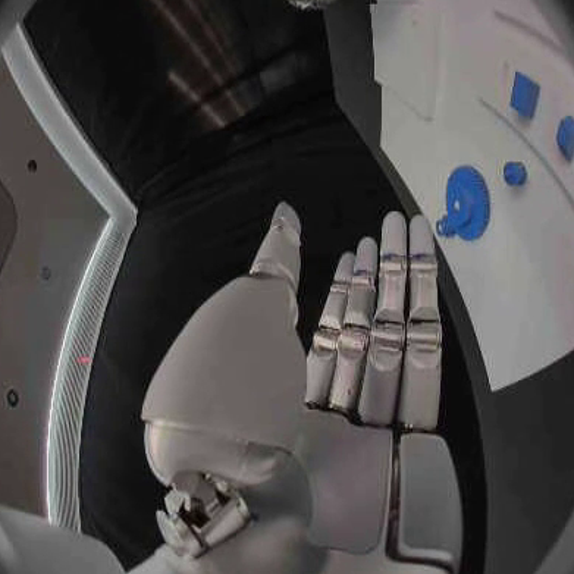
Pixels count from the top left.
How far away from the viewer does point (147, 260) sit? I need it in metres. 1.066m
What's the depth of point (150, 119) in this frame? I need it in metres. 0.840m
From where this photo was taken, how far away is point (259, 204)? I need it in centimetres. 91.6cm
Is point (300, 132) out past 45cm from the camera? Yes
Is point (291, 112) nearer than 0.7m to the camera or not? No
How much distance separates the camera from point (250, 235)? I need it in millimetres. 847mm
